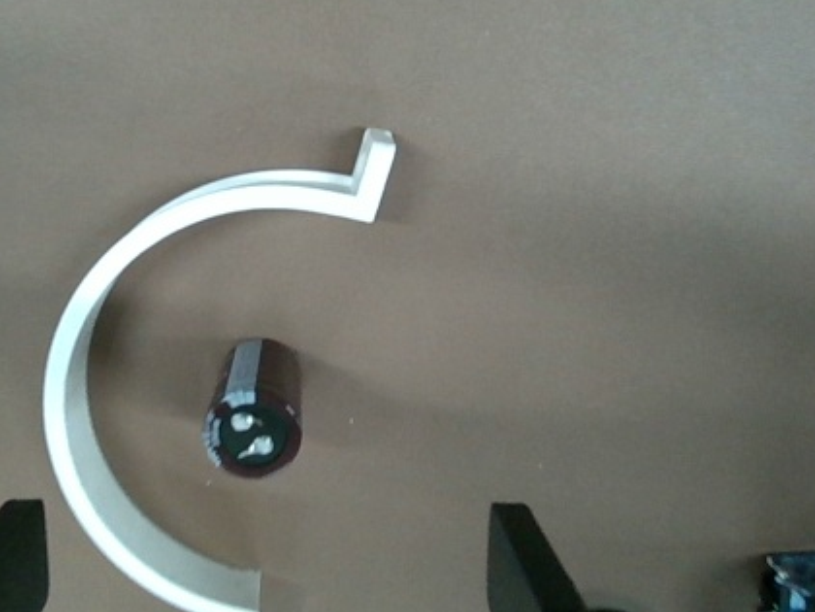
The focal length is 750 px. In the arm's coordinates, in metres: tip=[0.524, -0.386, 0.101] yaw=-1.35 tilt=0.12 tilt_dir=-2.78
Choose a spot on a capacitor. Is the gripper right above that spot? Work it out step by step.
Capacitor: at (253, 410)
Where the gripper would land: (276, 432)
Gap right in the picture ≈ -0.007 m
Gap up in the picture ≈ 0.007 m
Picture right, in the arm's axes = (cos(yaw), sin(yaw)) = (cos(-1.35), sin(-1.35)) = (0.219, -0.976)
Picture up, in the arm's axes = (-sin(yaw), cos(yaw)) = (0.976, 0.219)
Move = gap right · picture right + gap up · picture up = -0.007 · (0.219, -0.976) + 0.007 · (0.976, 0.219) = (0.005, 0.008) m
New position = tip + move = (0.524, -0.386) + (0.005, 0.008) = (0.529, -0.378) m
Length of the move = √(0.005² + 0.008²) = 0.009 m
Lined up (within 0.02 m)? 0.009 < 0.02, so yes
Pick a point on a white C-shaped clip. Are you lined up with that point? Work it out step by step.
White C-shaped clip: at (74, 426)
Where the gripper would land: (276, 432)
Gap right in the picture ≈ -0.069 m
Gap up in the picture ≈ -0.011 m
Picture right, in the arm's axes = (cos(yaw), sin(yaw)) = (cos(-1.35), sin(-1.35)) = (0.219, -0.976)
Picture up, in the arm's axes = (-sin(yaw), cos(yaw)) = (0.976, 0.219)
Move = gap right · picture right + gap up · picture up = -0.069 · (0.219, -0.976) + (-0.011) · (0.976, 0.219) = (-0.026, 0.065) m
New position = tip + move = (0.524, -0.386) + (-0.026, 0.065) = (0.498, -0.321) m
Length of the move = √((-0.026)² + 0.065²) = 0.070 m
Lined up (within 0.02 m)? 0.070 ≥ 0.02, so no
